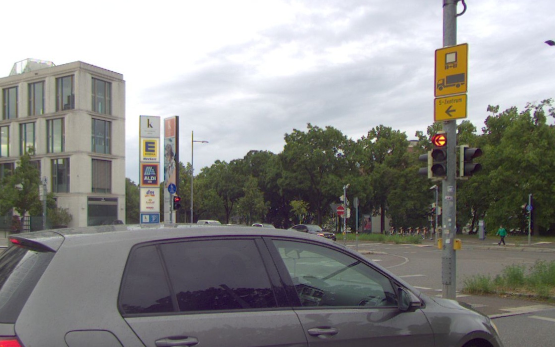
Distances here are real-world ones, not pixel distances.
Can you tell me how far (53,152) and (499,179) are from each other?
152 ft

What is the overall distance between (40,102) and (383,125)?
4826 centimetres

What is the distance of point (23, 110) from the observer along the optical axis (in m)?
49.5

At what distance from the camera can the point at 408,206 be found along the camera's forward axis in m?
63.3

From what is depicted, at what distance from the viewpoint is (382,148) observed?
72.8 m

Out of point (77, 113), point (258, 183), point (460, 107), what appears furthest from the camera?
point (258, 183)

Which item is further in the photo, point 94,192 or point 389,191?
point 389,191

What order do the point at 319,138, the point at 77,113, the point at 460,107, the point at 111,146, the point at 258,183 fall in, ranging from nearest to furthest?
the point at 460,107 → the point at 77,113 → the point at 111,146 → the point at 319,138 → the point at 258,183

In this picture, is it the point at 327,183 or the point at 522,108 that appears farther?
the point at 327,183

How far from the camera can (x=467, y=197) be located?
6374 centimetres

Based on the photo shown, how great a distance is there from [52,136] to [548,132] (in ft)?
176

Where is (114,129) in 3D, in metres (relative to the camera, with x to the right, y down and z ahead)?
(-17.23, -4.52, 50.74)

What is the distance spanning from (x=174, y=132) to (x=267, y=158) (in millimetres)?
32620

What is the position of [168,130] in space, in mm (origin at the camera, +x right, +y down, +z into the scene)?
(-8885, -3386, 39409)

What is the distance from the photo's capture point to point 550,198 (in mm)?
50368

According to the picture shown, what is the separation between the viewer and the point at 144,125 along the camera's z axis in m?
38.6

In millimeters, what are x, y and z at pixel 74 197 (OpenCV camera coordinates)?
(-19782, 2214, 45811)

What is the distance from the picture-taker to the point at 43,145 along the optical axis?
48136 millimetres

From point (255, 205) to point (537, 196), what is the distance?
28.1 metres

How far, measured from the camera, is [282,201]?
80234 mm

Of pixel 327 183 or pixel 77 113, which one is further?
pixel 327 183

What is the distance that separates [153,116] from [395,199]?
103 feet

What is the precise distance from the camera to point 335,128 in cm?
6313
